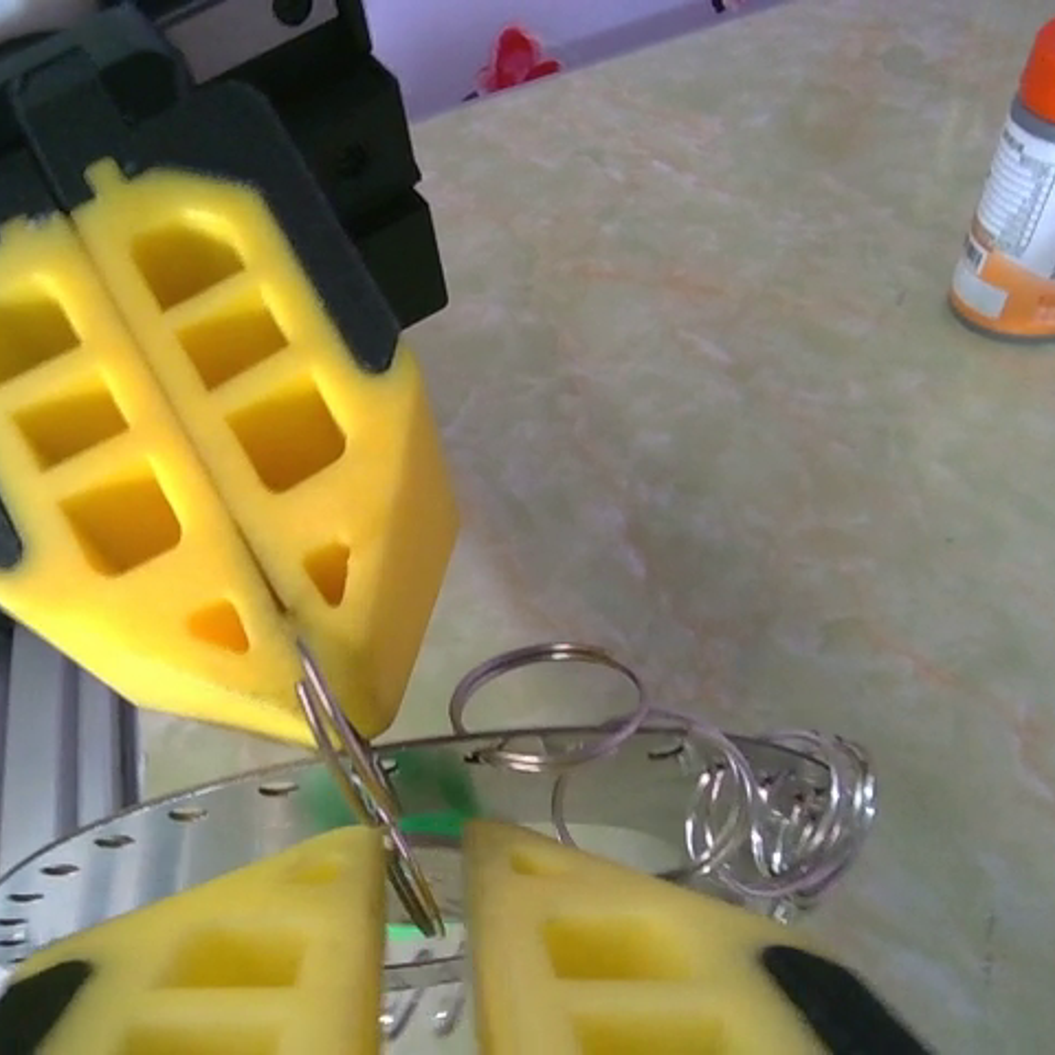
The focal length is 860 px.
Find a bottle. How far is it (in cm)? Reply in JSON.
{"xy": [1029, 273], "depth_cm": 32.1}
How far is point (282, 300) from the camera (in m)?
0.092
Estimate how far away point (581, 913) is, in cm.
7.1
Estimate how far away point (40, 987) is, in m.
0.061
